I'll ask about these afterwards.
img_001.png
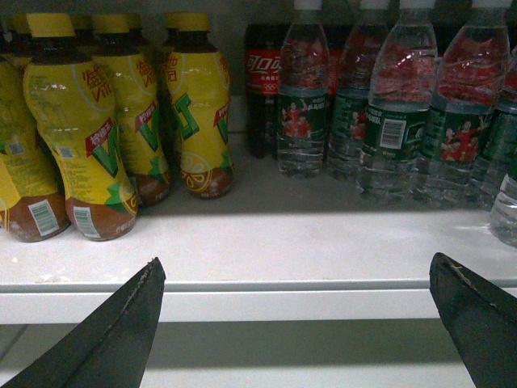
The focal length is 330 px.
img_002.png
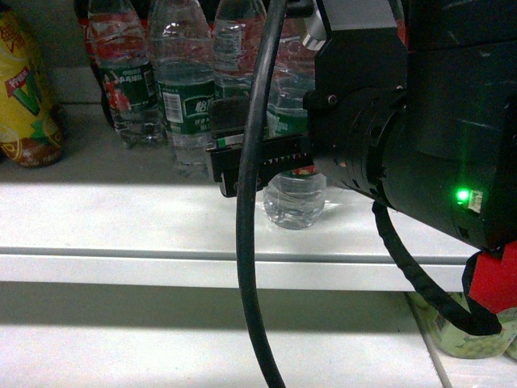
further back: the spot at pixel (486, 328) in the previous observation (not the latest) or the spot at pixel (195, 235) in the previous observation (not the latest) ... The spot at pixel (195, 235) in the previous observation (not the latest)
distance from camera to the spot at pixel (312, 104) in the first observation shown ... 40.1cm
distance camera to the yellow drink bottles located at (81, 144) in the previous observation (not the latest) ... 27.4cm
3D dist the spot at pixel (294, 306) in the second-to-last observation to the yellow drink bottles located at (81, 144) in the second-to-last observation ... 23.3cm
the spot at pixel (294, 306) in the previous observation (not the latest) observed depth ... 28.4cm
